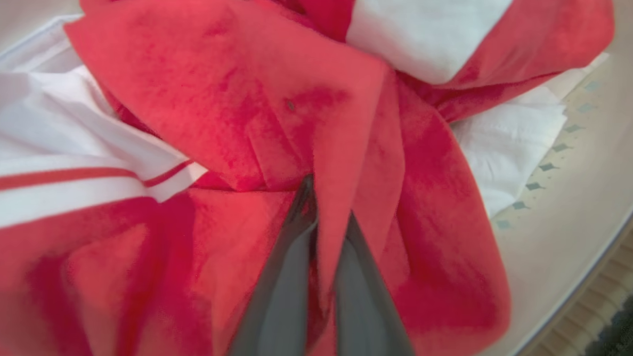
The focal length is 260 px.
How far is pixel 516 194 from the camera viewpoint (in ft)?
0.441

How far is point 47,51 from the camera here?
10.2 cm

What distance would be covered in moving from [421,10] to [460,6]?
0.034 feet

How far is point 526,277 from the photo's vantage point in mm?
110

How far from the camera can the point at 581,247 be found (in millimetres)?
101

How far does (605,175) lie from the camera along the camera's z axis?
0.107 metres

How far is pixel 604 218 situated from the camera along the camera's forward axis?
10.0 cm

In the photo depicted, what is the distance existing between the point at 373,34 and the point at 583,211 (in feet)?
0.379

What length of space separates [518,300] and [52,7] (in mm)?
229

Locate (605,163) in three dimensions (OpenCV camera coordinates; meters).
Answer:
(0.127, -0.006, 0.109)

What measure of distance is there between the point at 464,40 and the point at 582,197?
93mm

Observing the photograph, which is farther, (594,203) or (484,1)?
(594,203)

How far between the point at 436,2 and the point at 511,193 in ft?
0.360

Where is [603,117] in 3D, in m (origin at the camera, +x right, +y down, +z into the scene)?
(0.139, -0.029, 0.119)

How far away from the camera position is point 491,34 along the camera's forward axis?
0.077 metres

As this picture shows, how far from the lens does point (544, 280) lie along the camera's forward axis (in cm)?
10.4

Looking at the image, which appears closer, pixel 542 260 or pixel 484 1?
pixel 484 1

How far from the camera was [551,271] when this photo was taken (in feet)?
0.343

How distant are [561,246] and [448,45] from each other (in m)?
0.098

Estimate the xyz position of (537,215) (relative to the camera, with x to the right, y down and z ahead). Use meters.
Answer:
(0.105, 0.018, 0.122)
